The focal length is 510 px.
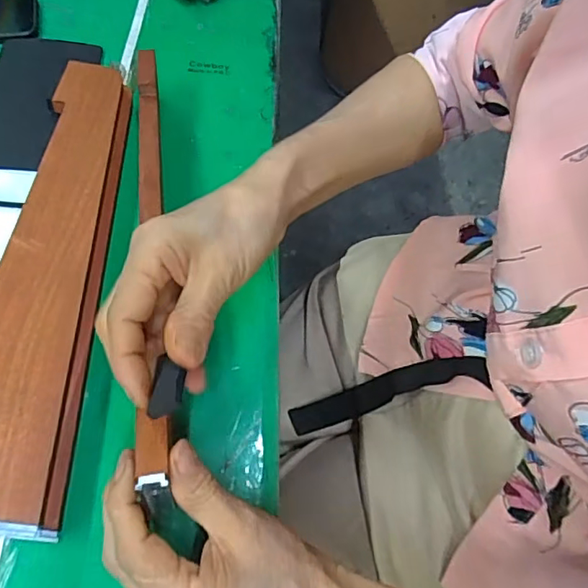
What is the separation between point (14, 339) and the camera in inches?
12.13

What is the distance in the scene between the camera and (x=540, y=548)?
1.234ft

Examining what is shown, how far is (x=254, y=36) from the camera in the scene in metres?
0.520

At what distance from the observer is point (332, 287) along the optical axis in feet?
1.667

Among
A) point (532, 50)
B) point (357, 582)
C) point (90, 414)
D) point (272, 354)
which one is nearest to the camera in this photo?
point (532, 50)

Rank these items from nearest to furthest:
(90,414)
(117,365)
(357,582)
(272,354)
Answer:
1. (117,365)
2. (357,582)
3. (90,414)
4. (272,354)

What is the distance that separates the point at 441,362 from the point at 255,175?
0.727ft

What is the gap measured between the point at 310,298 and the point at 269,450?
19.8 centimetres

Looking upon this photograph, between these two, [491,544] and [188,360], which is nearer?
[188,360]

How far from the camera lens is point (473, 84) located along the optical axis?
308 mm

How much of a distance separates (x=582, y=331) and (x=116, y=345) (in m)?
0.188

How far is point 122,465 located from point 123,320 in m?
0.077

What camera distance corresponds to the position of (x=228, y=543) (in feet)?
0.850

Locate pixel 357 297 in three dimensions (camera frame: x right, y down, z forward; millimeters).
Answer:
(55, -1, 482)

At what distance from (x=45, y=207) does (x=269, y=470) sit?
0.234m

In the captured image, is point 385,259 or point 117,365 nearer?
point 117,365

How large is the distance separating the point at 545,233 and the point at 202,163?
0.942ft

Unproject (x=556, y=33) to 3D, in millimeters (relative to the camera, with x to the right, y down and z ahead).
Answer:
(119, -119, 225)

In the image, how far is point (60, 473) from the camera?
0.996 ft

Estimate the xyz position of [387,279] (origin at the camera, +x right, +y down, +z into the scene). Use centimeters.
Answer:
(8.0, -1.6, 46.6)

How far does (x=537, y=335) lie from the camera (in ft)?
0.757

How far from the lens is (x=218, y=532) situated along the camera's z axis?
0.261 m
